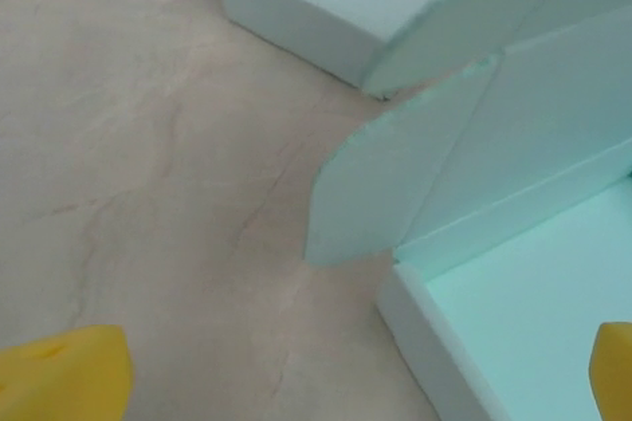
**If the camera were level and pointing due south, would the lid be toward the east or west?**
west

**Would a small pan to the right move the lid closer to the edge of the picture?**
no

